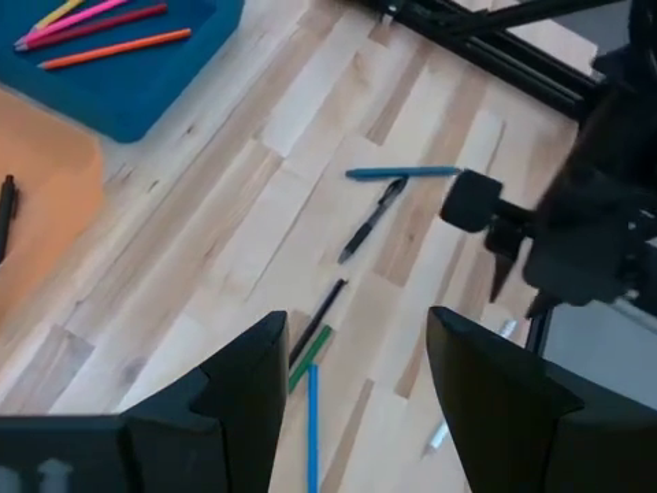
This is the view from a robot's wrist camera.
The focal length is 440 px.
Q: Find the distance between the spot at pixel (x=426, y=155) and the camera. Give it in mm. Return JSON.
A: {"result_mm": 544}
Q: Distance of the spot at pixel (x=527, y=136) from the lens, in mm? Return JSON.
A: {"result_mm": 604}
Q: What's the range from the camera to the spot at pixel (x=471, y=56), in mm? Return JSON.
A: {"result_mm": 634}
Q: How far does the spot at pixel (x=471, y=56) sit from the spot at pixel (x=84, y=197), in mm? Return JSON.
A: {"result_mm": 537}
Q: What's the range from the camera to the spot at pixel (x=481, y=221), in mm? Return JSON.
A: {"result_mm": 356}
